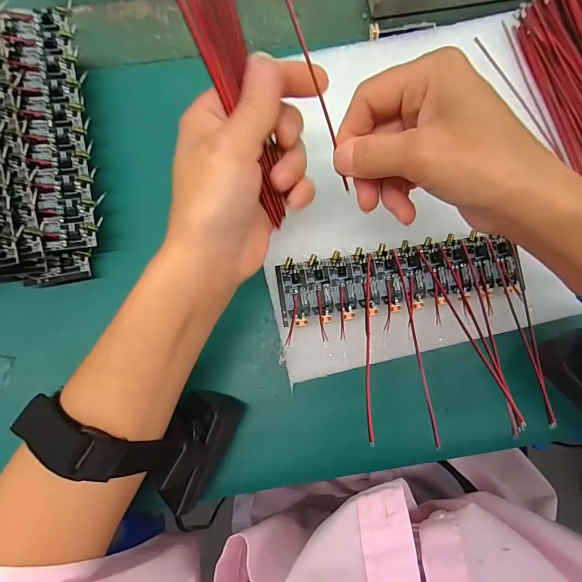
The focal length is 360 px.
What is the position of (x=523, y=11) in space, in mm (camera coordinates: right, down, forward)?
(165, -193, 257)

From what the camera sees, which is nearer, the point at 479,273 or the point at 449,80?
the point at 449,80

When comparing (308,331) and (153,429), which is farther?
(308,331)

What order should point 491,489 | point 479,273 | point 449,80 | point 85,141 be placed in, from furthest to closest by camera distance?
1. point 491,489
2. point 85,141
3. point 479,273
4. point 449,80

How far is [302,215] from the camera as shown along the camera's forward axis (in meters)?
0.258

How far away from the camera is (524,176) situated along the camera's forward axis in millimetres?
137

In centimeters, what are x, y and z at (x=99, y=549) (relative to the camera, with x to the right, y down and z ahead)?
(-10.9, 15.0, 20.8)

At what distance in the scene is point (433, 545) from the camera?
0.179 m

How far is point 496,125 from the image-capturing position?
0.464 ft

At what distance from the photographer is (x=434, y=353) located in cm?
23.8

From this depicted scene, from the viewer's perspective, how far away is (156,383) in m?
0.189

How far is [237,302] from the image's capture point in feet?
0.904

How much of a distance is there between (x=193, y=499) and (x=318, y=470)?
0.283ft

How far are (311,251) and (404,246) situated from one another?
0.205 ft

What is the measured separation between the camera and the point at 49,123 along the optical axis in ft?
0.886

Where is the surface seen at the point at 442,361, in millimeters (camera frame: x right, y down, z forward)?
(107, 50, 236)

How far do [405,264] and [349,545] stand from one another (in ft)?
0.575

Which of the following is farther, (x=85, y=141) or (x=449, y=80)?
(x=85, y=141)

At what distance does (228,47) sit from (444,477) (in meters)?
0.360

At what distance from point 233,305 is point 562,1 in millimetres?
310

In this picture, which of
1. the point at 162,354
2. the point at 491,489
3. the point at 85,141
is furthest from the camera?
the point at 491,489

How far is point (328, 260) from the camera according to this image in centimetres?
24.5

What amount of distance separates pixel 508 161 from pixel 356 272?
119mm
